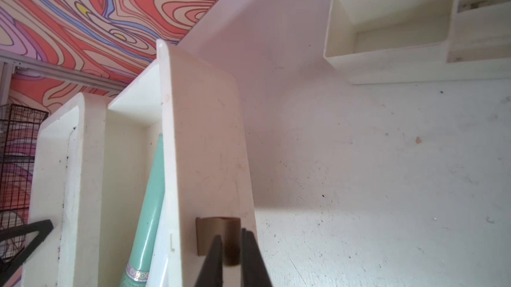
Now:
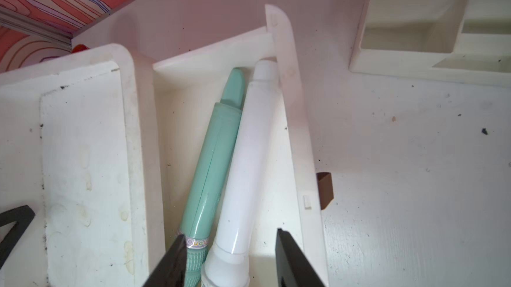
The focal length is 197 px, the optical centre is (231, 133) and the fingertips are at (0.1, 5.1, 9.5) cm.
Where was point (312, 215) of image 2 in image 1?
[175, 258]
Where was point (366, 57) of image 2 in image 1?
[343, 65]
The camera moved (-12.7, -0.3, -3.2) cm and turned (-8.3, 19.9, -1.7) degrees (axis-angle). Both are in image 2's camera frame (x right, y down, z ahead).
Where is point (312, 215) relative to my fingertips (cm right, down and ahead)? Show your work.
Match in image 1: (175, 258)
Lens distortion: small
With the camera's turn undone = (175, 258) rotated by (8.3, -19.9, 1.7) degrees = (94, 236)
Shift in x = 94 − 312 = -218 px
Pixels from centre = 94 − 231 = -137 px
Depth = (focal length × move right − pixels from centre × move ahead) ÷ shift = (197 × (-12.7) − (-137) × (-3.2)) ÷ (-218) = (-2501.9 − 438.4) ÷ (-218) = -2940.3 ÷ (-218) = 13.5 cm
Right of the camera ≈ 5.6 cm
Down from the camera ≈ 5.3 cm
From the fingertips = (right, down, depth) − fingertips = (5.6, 5.3, 13.5) − (0.1, 5.1, 9.5) = (5.5, 0.2, 4.0) cm
Would the fingertips close on that exact spot? no
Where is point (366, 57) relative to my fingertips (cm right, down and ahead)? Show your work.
Match in image 1: (343, 65)
Lens distortion: small
With the camera's turn undone = (343, 65) rotated by (8.3, -19.9, 1.7) degrees = (271, 44)
Shift in x = 271 − 366 = -95 px
Pixels from centre = 271 − 231 = 40 px
Depth = (focal length × move right − pixels from centre × move ahead) ÷ shift = (197 × (-12.7) − 40 × (-3.2)) ÷ (-95) = (-2501.9 − (-128)) ÷ (-95) = -2373.9 ÷ (-95) = 25.0 cm
Right of the camera ≈ 17.3 cm
Down from the camera ≈ -9.0 cm
From the fingertips = (right, down, depth) − fingertips = (17.3, -9.0, 25.0) − (0.1, 5.1, 9.5) = (17.2, -14.1, 15.5) cm
Would the fingertips close on that exact spot? no
